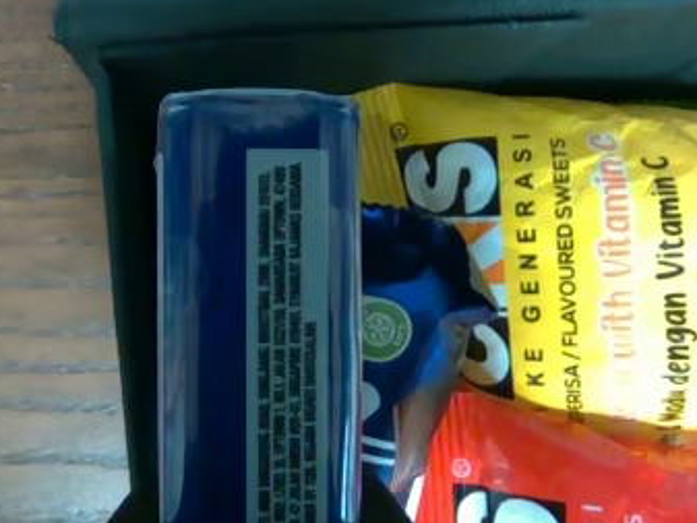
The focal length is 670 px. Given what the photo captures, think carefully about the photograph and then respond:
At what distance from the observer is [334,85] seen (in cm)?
12.8

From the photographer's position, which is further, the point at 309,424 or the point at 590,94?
the point at 590,94

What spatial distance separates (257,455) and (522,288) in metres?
0.075

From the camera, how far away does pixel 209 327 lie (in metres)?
0.069

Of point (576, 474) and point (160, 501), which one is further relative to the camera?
point (576, 474)

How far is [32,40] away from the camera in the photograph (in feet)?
0.550

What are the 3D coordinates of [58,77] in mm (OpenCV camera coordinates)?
(-76, -49, 169)

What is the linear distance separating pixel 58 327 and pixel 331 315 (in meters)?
0.124

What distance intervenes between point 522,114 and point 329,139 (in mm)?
71

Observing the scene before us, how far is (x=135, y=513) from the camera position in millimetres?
75

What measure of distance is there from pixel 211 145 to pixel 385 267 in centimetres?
4.9

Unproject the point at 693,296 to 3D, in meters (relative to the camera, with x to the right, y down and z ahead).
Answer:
(0.060, 0.006, 0.128)

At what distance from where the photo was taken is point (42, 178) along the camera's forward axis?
168 millimetres

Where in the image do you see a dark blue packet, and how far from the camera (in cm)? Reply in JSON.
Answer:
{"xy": [261, 352], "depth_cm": 6.9}

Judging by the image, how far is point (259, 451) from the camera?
6.9 centimetres

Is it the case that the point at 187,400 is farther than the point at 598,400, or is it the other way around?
the point at 598,400

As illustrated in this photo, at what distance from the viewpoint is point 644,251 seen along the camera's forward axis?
125mm

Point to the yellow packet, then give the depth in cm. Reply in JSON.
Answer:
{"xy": [559, 249], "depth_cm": 12.7}

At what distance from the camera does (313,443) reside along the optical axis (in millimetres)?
70
